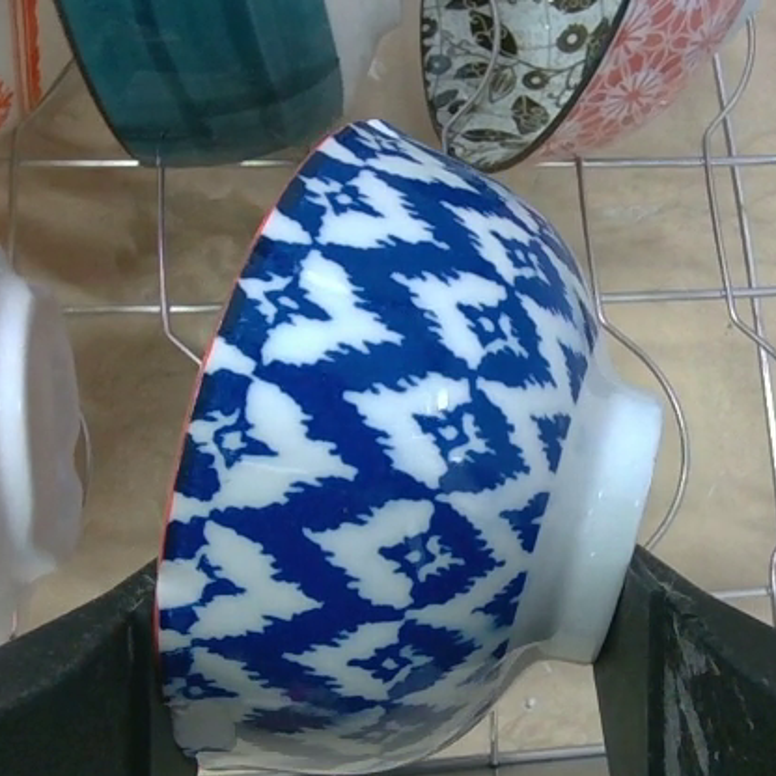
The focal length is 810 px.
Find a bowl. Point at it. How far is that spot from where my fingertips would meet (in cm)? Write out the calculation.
Where the fingertips would meet: at (403, 544), depth ≈ 15.0 cm
Bowl: at (422, 439), depth ≈ 9.6 cm
Ahead = object depth − fingertip depth = 9.6 − 15.0 = -5.4 cm
Right of the fingertips ≈ 0.3 cm
Down from the fingertips ≈ -1.8 cm
Distance = √(ahead² + right² + down²) = √((-5.4)² + 0.3² + (-1.8)²) = 5.7 cm
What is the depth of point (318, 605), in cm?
9.7
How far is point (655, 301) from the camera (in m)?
0.27
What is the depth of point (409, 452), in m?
0.10
